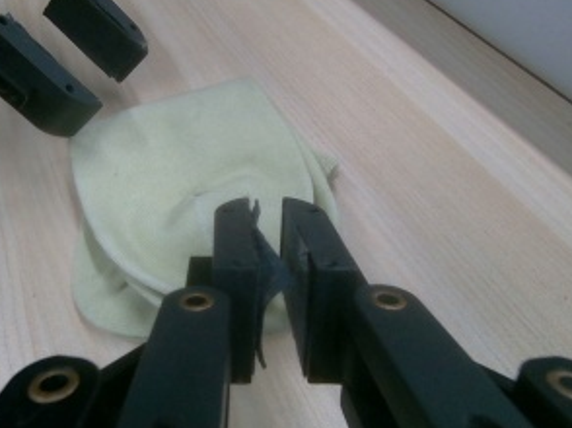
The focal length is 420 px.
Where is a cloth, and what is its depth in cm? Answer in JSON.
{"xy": [201, 150], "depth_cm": 15.6}
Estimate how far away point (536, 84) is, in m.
0.185
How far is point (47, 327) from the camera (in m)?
0.139
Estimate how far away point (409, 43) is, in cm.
20.4
